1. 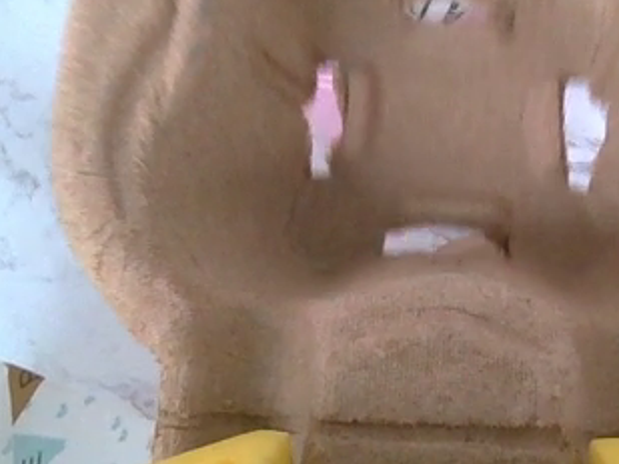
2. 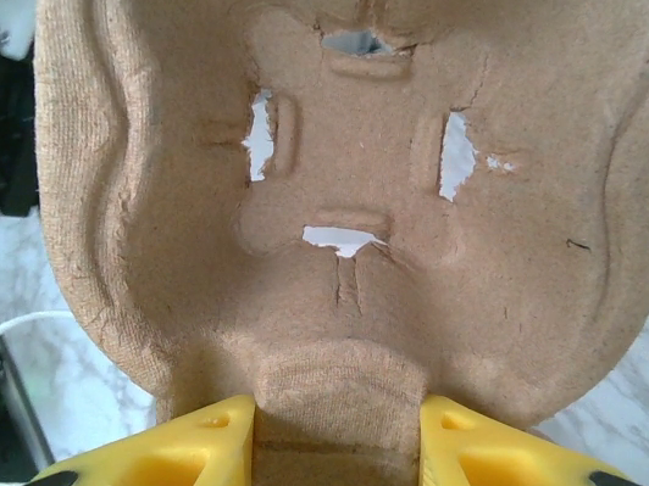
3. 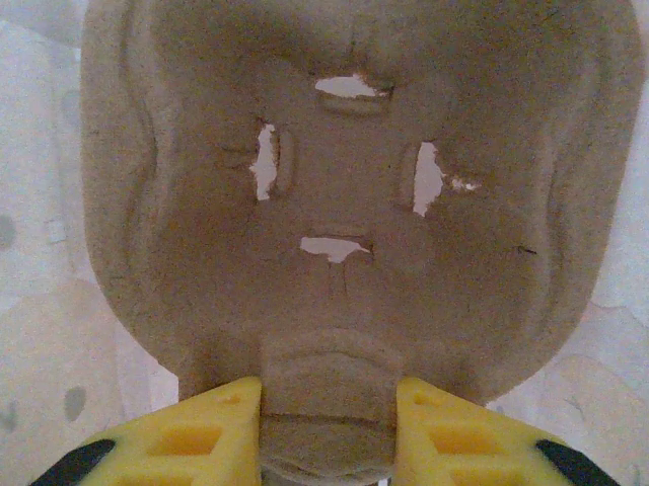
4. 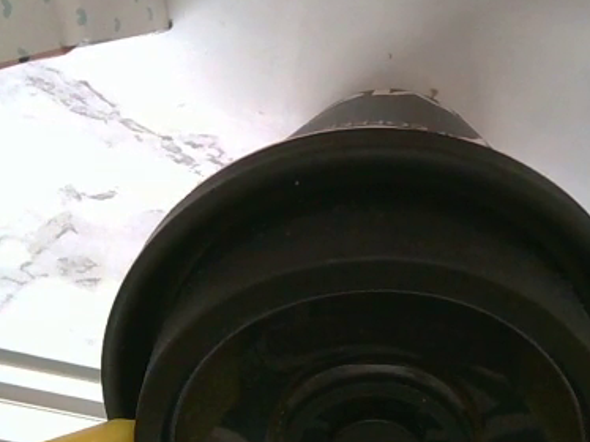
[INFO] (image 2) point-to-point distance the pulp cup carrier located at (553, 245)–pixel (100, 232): 8.2 cm
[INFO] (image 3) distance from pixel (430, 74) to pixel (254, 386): 8.4 cm
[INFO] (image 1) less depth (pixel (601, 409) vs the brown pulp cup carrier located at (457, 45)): pixel (601, 409)
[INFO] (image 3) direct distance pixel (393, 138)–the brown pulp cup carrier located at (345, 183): 1.8 cm
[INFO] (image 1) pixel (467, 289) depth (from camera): 9.4 cm
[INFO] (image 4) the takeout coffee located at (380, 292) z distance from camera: 7.6 cm
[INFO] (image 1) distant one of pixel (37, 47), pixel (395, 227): pixel (37, 47)
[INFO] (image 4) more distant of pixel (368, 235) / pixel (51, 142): pixel (51, 142)
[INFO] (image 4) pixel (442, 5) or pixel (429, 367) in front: pixel (429, 367)
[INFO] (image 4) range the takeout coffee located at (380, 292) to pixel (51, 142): 17.4 cm
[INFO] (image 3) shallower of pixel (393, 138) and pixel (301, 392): pixel (301, 392)
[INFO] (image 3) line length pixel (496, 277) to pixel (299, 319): 4.7 cm
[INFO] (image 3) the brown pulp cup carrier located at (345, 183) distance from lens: 11.3 cm
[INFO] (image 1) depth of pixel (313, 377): 9.5 cm
